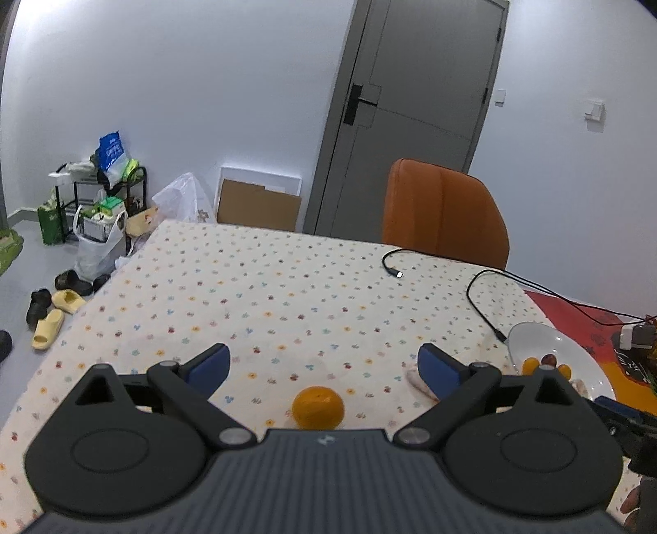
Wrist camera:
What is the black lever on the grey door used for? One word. Opening
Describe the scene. A table with a spotted cream cover holds an orange fruit, a white plate of small fruit and some black cables, with a dark gripper in the foreground. Behind it are a brown-orange chair, a grey door and pale walls. On the left, shoes lie on the floor near a small rack loaded with bags.
In this image, which is closer: the round orange at pixel (318, 407) or the orange chair at pixel (444, 214)? The round orange.
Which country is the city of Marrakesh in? Marrakesh is in Morocco.
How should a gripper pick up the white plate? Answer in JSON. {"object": "white plate", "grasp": "pinch the rim", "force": "gentle", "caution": "keep it level so the contents don't roll off"}
